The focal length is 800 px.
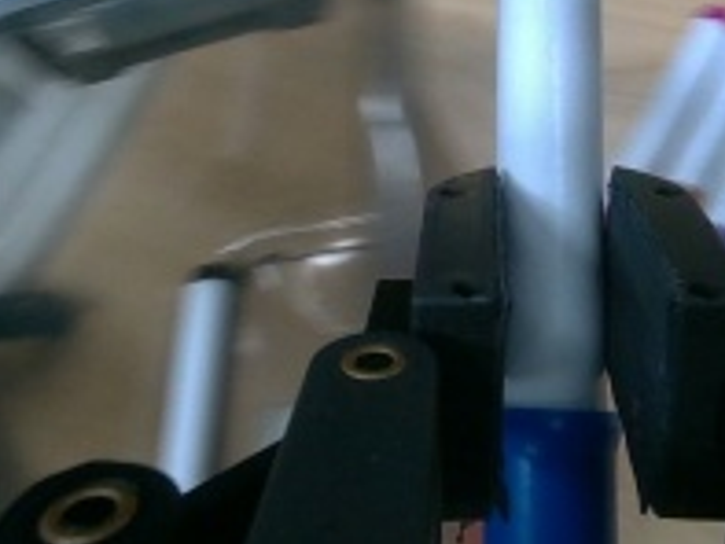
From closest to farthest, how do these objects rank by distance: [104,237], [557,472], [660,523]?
[557,472] < [660,523] < [104,237]

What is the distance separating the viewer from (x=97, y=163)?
15.96 inches

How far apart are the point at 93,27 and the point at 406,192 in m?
0.128

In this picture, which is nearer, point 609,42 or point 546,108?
point 546,108

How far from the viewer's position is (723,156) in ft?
0.815

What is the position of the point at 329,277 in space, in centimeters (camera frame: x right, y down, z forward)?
(-1.2, 0.2, 32.1)

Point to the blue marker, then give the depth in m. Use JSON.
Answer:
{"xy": [550, 42], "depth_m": 0.102}

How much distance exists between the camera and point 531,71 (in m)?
0.104

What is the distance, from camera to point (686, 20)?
11.26 inches

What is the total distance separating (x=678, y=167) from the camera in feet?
0.833

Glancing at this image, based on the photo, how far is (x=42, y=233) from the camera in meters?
0.405

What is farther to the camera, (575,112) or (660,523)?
(660,523)

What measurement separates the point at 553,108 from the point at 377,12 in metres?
0.099

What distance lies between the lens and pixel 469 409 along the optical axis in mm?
76

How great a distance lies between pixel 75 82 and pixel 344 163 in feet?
0.370

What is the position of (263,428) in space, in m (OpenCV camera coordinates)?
(-0.035, 0.057, 0.310)

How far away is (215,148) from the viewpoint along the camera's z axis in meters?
0.374
